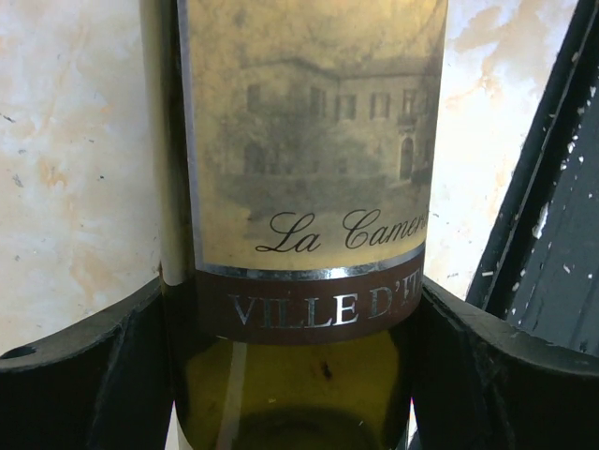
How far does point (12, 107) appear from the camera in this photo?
176mm

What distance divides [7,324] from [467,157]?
232 millimetres

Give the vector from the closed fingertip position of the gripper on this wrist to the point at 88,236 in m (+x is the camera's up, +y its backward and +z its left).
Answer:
(0.014, -0.034, 0.095)

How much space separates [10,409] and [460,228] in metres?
0.194

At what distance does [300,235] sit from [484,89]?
167 millimetres

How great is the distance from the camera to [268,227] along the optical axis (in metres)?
0.078

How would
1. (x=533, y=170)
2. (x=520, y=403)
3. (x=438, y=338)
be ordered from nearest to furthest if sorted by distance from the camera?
1. (x=520, y=403)
2. (x=438, y=338)
3. (x=533, y=170)

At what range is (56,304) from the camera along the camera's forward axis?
7.23 inches

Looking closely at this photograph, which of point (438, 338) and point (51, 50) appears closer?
point (438, 338)

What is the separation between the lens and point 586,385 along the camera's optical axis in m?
0.052

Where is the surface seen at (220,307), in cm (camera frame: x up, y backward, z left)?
(-1.7, -8.6, 1.7)

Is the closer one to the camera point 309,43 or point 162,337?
point 309,43

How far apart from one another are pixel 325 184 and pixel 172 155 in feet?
0.108

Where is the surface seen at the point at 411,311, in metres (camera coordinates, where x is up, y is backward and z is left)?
(-0.021, -0.100, -0.028)

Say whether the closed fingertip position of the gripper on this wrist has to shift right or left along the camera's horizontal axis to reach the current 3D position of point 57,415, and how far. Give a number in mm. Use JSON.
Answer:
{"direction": "left", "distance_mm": 35}

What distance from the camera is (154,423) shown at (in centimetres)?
10.4

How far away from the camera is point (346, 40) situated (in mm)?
71

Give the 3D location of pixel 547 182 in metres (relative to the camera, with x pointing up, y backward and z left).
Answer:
(0.022, -0.207, -0.127)

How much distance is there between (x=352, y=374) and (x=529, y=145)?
17.2 centimetres

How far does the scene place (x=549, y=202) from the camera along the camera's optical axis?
0.679 ft

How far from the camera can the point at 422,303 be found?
0.375 feet

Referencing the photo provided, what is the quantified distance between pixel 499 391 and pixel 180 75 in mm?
83

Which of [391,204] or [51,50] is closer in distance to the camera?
[391,204]

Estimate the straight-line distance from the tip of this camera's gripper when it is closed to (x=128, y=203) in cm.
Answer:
8.9

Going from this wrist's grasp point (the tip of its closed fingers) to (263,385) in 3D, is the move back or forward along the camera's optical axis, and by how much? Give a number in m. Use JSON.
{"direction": "back", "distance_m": 0.059}

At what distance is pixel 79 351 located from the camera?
0.073 m

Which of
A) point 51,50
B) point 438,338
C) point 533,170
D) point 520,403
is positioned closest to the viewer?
point 520,403
